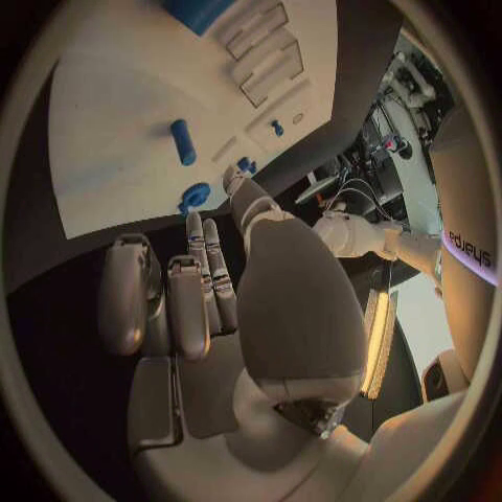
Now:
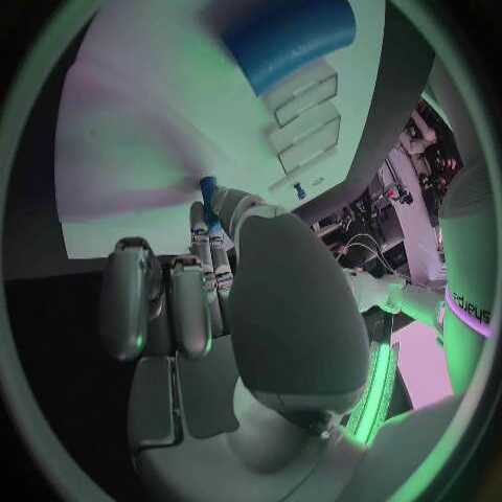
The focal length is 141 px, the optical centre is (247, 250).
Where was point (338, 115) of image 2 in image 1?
[294, 40]
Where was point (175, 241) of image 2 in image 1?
[160, 198]
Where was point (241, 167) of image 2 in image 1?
[210, 109]
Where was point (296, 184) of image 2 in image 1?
[273, 122]
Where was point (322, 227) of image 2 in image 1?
[319, 180]
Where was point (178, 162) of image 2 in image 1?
[149, 114]
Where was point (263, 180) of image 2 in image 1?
[236, 120]
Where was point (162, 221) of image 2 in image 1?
[145, 177]
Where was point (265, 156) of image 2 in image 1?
[232, 94]
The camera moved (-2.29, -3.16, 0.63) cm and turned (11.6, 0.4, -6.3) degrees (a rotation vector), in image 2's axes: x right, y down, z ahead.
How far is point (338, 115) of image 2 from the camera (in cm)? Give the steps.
Same point in image 1: (294, 40)
Lens distortion: too large to triangulate
Estimated depth ~ 8.4 cm
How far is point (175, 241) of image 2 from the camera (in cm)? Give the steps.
Same point in image 1: (160, 198)
Lens distortion: too large to triangulate
Estimated depth ~ 22.6 cm
